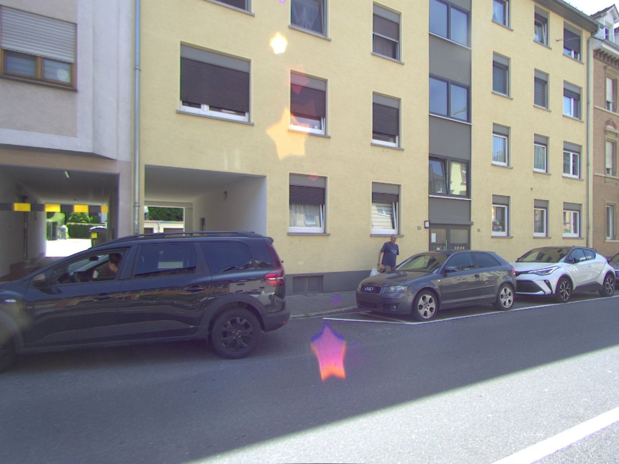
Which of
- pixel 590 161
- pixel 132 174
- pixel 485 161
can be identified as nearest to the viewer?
pixel 132 174

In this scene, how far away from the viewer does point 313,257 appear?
11.0 meters

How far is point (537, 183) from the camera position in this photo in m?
16.6

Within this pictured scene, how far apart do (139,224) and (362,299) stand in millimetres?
5247

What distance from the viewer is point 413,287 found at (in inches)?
297

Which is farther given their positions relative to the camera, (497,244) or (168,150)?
(497,244)

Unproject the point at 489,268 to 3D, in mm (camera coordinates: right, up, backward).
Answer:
(4138, -813, -8616)

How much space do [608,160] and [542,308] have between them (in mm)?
16823

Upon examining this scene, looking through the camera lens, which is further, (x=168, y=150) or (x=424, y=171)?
(x=424, y=171)

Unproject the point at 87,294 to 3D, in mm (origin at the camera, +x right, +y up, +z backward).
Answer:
(-2655, -724, -4657)

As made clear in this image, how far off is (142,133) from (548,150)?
662 inches

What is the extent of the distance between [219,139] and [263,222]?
7.55 feet

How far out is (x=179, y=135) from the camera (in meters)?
9.17

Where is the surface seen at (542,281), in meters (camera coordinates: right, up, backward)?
(6.23, -1.27, -9.95)

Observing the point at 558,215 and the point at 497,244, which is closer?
the point at 497,244

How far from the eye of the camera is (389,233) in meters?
11.2

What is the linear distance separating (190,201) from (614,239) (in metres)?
22.7

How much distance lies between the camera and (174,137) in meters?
9.10

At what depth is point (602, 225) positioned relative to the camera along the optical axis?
19.8m

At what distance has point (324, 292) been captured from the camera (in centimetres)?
1056

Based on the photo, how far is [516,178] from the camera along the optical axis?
623 inches

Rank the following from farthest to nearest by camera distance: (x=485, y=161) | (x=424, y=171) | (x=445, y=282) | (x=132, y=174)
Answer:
(x=485, y=161) → (x=424, y=171) → (x=132, y=174) → (x=445, y=282)

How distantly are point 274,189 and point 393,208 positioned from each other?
455 centimetres
